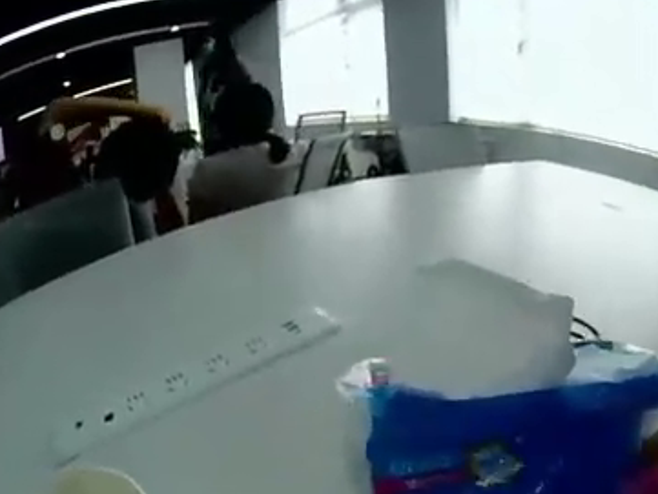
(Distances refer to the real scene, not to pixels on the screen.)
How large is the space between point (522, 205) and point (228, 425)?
630 millimetres

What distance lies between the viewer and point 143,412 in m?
0.300

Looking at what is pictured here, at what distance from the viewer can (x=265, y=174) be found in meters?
1.418

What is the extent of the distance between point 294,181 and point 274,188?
7.9 centimetres

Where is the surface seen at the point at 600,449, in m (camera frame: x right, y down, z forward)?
(0.102, 0.072, 0.103)

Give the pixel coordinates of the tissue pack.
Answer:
[516,454]

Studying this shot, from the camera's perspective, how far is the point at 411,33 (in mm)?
2712

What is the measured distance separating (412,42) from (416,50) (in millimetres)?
76

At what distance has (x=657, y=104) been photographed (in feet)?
4.587

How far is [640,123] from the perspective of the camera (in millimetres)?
1525

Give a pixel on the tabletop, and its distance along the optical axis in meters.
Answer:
[429,248], 0.518 meters

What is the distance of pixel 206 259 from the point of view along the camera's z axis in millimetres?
633

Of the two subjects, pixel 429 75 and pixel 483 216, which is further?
pixel 429 75

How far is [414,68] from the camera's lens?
2822mm

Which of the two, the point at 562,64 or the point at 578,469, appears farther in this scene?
the point at 562,64

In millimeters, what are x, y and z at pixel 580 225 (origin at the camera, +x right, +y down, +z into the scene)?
(410, -57, 545)

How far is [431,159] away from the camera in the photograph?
5.161 ft

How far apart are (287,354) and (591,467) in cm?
28.0

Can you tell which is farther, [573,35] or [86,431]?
[573,35]
